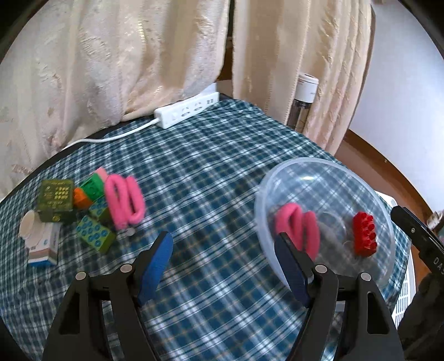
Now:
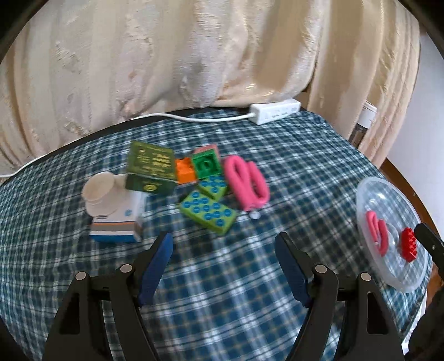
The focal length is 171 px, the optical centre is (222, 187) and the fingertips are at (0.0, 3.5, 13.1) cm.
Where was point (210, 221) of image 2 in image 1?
[92, 242]
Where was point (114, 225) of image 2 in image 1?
[39, 253]
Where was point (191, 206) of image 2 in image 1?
[81, 230]
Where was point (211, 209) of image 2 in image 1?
[93, 231]
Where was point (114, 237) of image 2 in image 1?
[40, 263]
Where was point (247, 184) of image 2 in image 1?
[124, 202]
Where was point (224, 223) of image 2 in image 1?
[100, 243]
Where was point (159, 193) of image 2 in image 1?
[66, 221]
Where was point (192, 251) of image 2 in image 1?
[84, 270]
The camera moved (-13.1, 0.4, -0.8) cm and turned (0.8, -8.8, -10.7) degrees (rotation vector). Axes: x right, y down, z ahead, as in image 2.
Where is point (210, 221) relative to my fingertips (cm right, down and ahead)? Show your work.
Same point in image 1: (92, 242)
Lens distortion: too large to triangulate
Estimated depth ≈ 18.5 cm
Right of the camera = (x - centre x) * depth / focal length = (210 - 222) * 18.5 / 171 = -1.3 cm
Down from the camera = (y - centre y) * depth / focal length = (221 - 187) * 18.5 / 171 = 3.7 cm
Offset = (right, down, depth) - fingertips = (-1.3, 3.7, 18.5) - (0.0, 3.5, 13.1) = (-1.3, 0.2, 5.4) cm
Would closing now pinch that exact spot? no
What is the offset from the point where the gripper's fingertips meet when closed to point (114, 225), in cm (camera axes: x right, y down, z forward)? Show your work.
Same point in image 1: (39, 253)
Lens distortion: too large to triangulate
Estimated depth ≈ 16.5 cm
Right of the camera ≈ -12.4 cm
Down from the camera ≈ 4.3 cm
Offset = (right, down, depth) - fingertips = (-12.4, 4.3, 16.5) - (0.0, 3.5, 13.1) = (-12.4, 0.8, 3.4) cm
Would closing now pinch that exact spot? no
